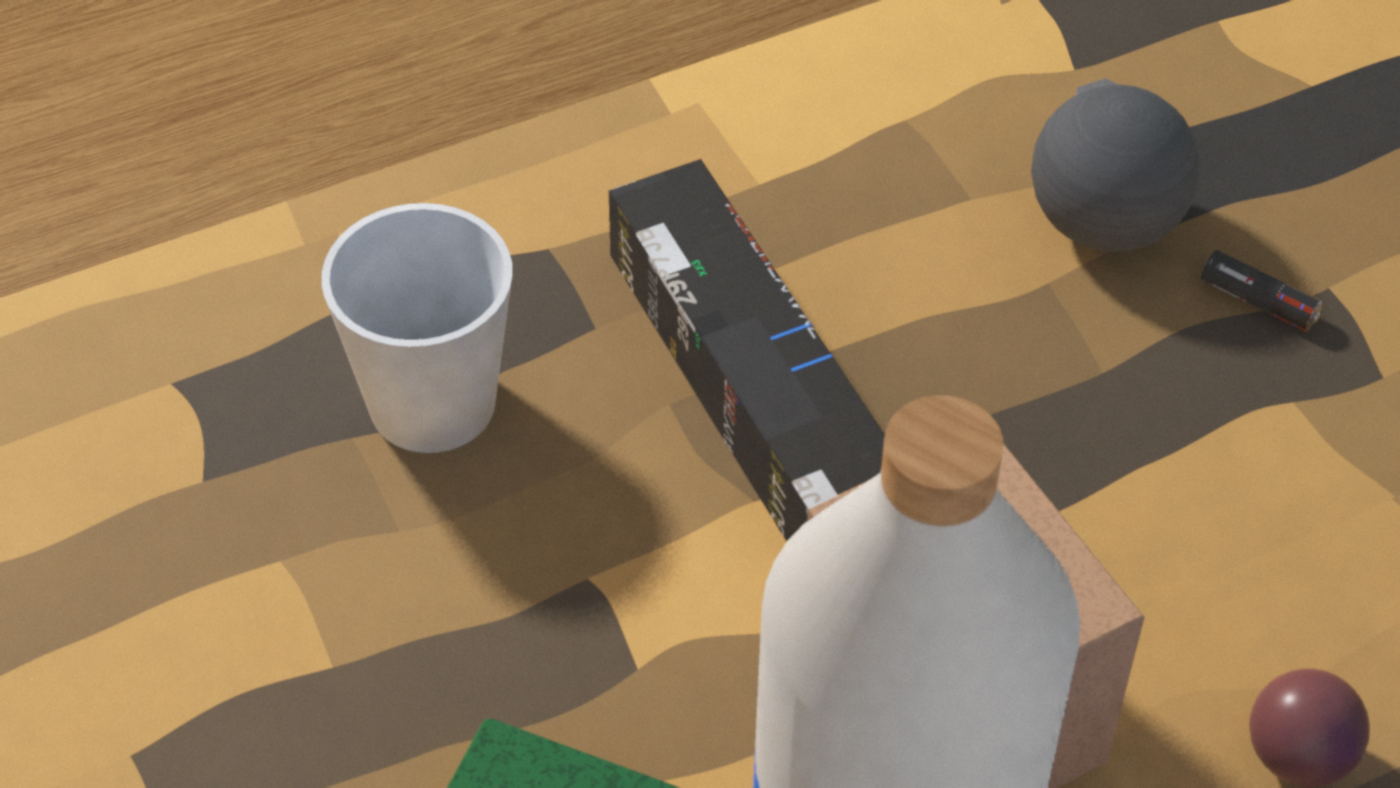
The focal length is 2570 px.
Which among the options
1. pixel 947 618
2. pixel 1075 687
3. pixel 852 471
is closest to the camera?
pixel 947 618

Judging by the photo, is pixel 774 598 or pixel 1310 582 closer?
pixel 774 598

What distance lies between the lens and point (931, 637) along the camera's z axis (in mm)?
669

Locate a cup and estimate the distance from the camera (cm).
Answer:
[422, 298], 104.3 cm

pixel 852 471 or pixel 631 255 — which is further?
pixel 631 255

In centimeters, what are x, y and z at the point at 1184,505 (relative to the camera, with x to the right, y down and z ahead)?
(19.3, 4.4, 102.3)

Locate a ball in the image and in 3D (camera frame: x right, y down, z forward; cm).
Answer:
(1309,727), at (21.7, 11.9, 91.4)

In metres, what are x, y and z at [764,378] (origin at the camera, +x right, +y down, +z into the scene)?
(0.025, -0.006, 1.008)

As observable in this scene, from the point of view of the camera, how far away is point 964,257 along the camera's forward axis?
1.105 metres

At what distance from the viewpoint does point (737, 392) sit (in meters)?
1.003

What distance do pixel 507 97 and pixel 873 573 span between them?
150.0cm

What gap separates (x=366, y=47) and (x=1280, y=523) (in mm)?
1299

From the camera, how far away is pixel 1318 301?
3.519 ft

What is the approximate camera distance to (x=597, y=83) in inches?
84.13

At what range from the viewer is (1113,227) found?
1067 millimetres

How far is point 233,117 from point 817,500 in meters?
1.245

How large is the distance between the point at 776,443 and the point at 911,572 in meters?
0.327

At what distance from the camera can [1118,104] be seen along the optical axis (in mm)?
1064

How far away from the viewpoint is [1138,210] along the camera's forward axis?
1.061 m
